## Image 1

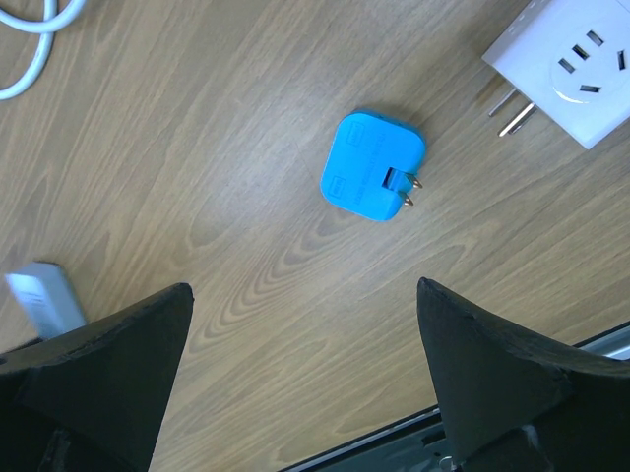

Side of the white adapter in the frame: right.
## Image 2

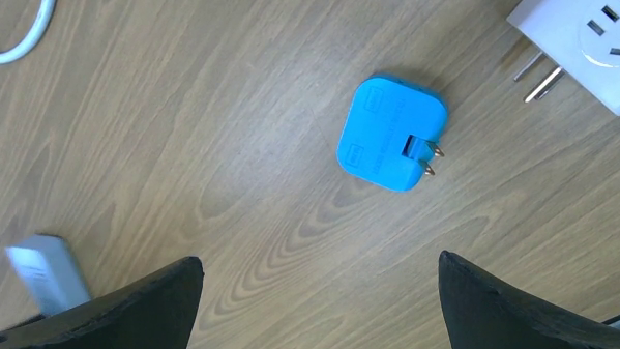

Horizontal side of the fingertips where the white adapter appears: right
